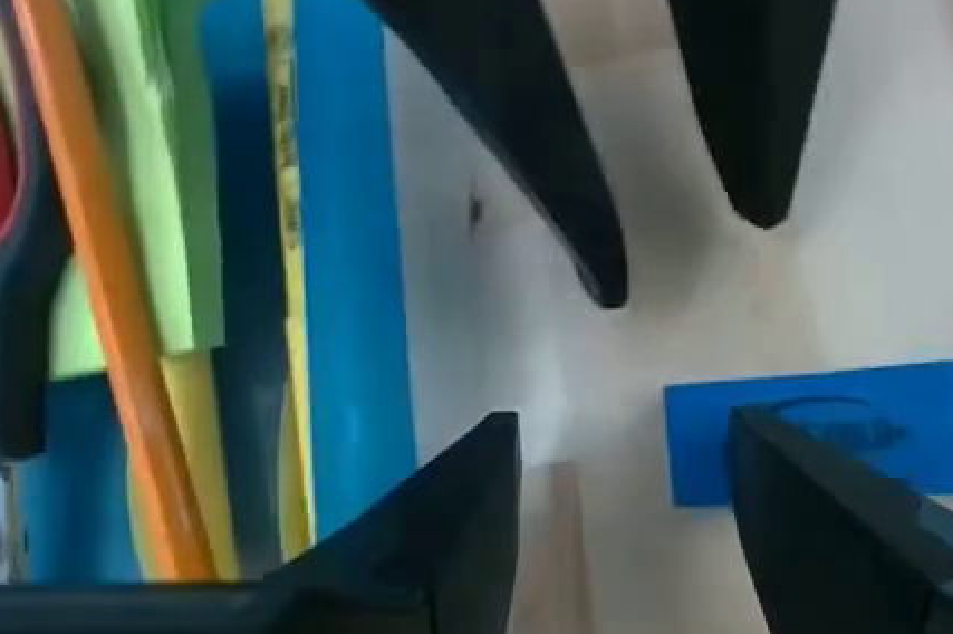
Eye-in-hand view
How much should the hand move in the plane at right angles to the fingers to point right at the small blue eraser at pixel (902, 416)? [meters] Roughly is fine.
Answer:
Just 0.04 metres right and 0.00 metres up.
How much should the hand move in the plane at right angles to the fingers to point right at the orange pencil at pixel (54, 63)? [meters] Roughly is fine.
Answer:
Just 0.10 metres left and 0.05 metres up.
Report the distance the orange pencil at pixel (54, 63) lies ahead of the fingertips along the gripper's heading. [meters] Roughly is fine.
Answer:
Around 0.03 metres to go.
How far does the camera sit from the small blue eraser at pixel (902, 416)? [meters] Roughly is fine.
Answer:
Its depth is about 0.11 metres.
